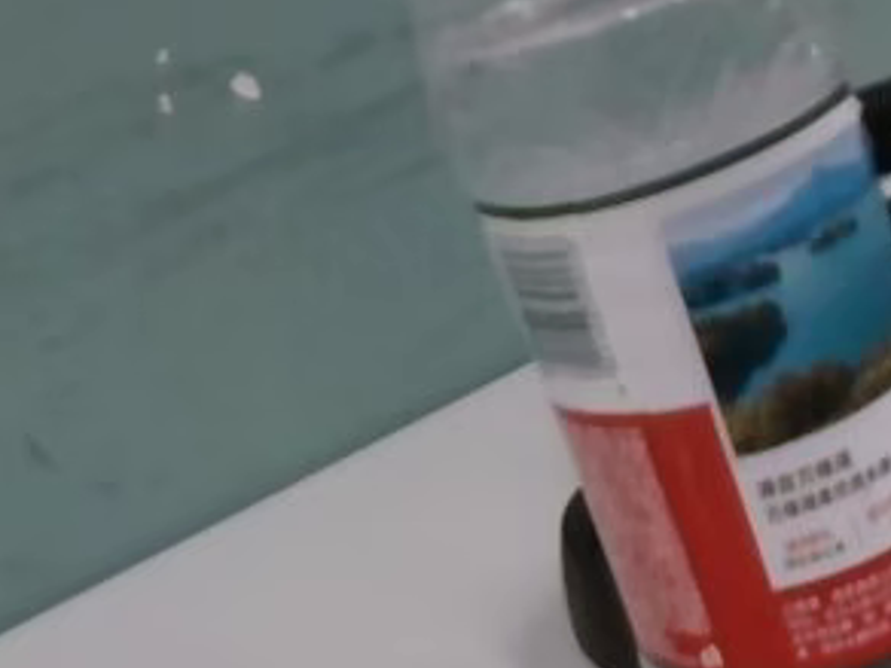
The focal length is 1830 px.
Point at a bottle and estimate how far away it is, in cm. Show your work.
Pixel: (645, 105)
Endpoints: (520, 307), (883, 197)
Size in the image = √((883 − 520)² + (307 − 197)²) = 379 px
Physical size ≈ 5.8 cm
Distance = focal length × physical size ÷ size in the image = 1830 × 5.8 ÷ 379 = 28.0 cm
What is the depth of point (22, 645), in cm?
55.0
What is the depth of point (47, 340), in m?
0.555
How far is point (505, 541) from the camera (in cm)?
49.3
